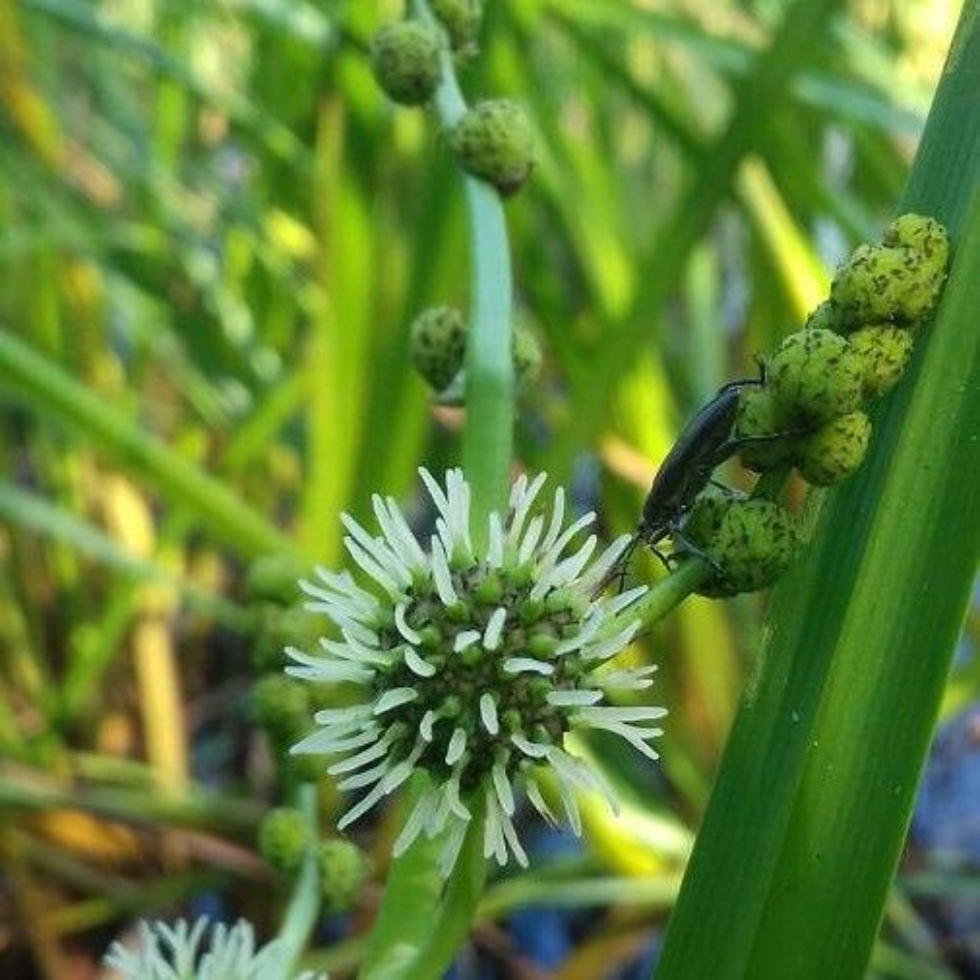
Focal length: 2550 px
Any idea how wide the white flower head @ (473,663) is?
Around 1.7 centimeters
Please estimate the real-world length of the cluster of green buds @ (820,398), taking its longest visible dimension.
Around 1.9 centimeters
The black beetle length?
Around 1.3 centimeters
